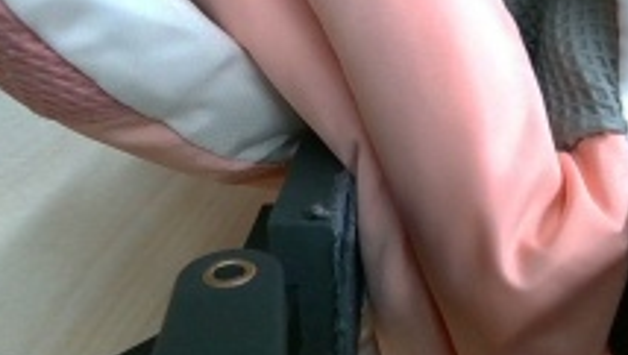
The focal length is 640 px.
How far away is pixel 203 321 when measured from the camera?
6.5 cm

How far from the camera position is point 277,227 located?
0.075 meters

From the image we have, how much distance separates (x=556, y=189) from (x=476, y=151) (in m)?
0.012

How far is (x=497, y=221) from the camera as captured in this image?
7.2cm

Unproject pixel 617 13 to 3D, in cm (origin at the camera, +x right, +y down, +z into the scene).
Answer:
(3.7, -2.0, 7.3)

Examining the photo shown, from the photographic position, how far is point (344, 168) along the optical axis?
0.086 metres

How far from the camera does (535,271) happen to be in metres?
0.072

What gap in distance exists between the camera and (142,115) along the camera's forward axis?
87 mm

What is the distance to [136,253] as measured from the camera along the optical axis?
18.0cm

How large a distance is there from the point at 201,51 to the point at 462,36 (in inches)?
1.32

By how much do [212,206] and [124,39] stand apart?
115mm

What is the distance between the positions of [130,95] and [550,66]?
0.053 m

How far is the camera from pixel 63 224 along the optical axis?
17.7cm

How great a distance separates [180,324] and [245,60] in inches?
1.44

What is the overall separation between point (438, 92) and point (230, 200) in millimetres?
130

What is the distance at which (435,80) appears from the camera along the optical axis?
0.071 meters

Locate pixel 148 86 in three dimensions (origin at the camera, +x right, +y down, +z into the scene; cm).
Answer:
(-2.0, -1.2, 8.4)

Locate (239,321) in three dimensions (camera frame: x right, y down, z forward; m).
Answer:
(-0.007, 0.014, 0.065)
